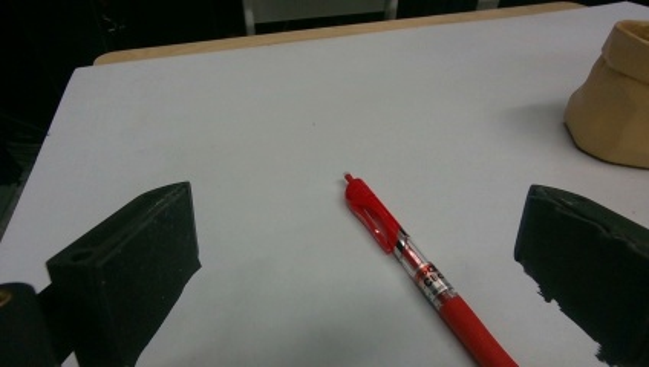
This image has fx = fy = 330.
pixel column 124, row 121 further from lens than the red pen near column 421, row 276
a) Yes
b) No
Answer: a
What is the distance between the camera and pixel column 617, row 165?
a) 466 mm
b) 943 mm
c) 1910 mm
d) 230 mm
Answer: d
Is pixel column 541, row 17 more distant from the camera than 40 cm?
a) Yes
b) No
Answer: a
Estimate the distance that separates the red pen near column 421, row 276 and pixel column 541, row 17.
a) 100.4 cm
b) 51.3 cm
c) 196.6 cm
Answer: b
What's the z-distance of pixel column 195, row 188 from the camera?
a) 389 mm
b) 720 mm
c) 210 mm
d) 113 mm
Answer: c
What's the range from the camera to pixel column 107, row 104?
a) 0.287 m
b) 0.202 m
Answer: a
